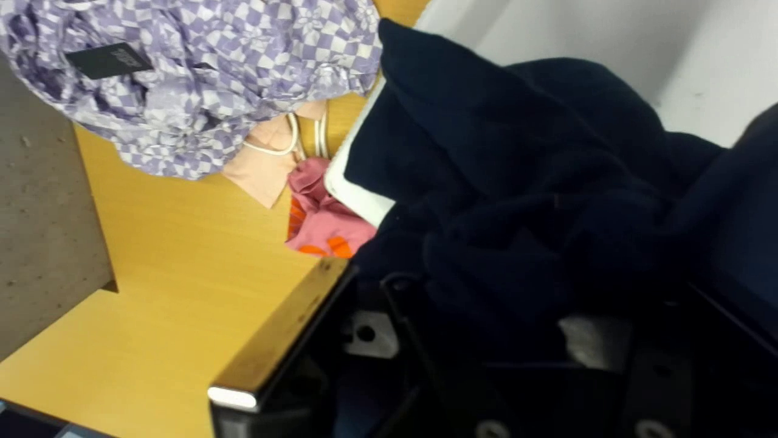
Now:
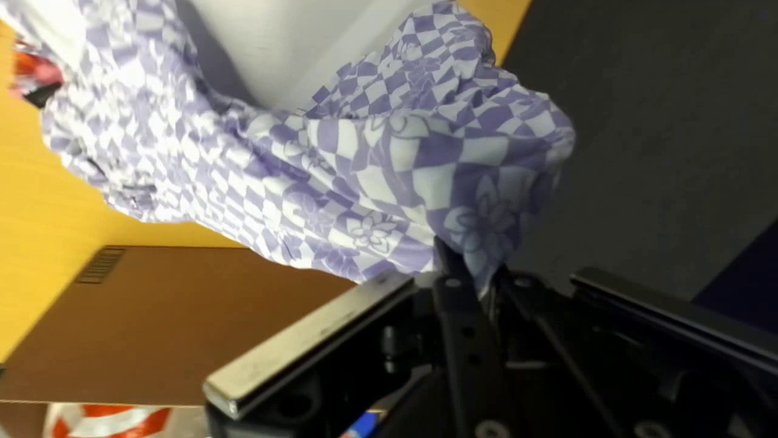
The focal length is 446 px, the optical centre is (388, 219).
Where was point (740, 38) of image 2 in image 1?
out of view
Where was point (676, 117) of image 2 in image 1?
out of view
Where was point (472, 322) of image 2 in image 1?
on the gripper
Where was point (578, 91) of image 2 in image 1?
out of view
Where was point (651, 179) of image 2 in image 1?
out of view
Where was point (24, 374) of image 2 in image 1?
out of view
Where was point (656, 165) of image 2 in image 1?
out of view
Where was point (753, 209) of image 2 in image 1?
out of view
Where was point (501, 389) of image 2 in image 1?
on the gripper
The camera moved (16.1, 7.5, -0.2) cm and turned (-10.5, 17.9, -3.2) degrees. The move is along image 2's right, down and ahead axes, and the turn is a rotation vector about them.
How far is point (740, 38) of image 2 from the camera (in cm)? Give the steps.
Match in image 1: out of view, so can't triangulate
Depth by eye ≈ 117.7 cm
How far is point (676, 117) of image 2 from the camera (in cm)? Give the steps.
Match in image 1: out of view, so can't triangulate
Depth by eye ≈ 130.5 cm
